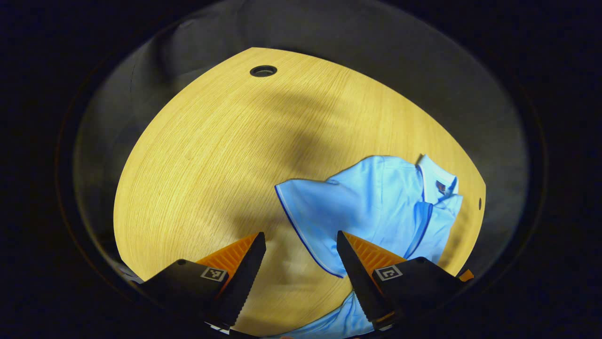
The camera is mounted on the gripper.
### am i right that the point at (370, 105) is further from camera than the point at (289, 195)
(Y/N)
Y

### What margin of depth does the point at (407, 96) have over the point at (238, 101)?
Approx. 4.2 centimeters

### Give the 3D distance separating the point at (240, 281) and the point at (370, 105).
Approx. 32.8 centimeters

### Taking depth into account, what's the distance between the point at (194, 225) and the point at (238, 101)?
Approx. 22.2 centimeters

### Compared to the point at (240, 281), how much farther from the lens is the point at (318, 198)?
Approx. 10.7 centimeters

